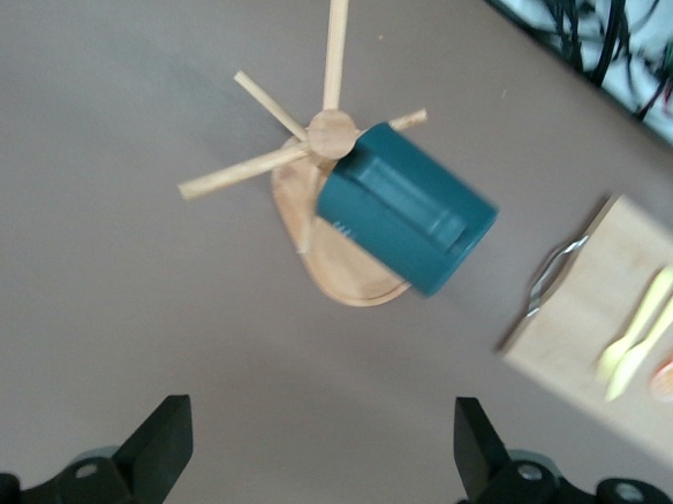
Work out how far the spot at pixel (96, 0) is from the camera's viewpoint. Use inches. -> 18.2 inches.
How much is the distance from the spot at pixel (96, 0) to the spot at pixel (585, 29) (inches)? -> 21.0 inches.
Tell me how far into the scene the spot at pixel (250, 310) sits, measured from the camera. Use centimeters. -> 52.8 centimeters.
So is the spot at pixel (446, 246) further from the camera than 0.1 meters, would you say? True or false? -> True.
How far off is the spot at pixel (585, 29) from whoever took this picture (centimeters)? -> 50.1 centimeters.
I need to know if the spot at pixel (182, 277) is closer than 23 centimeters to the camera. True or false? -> False.
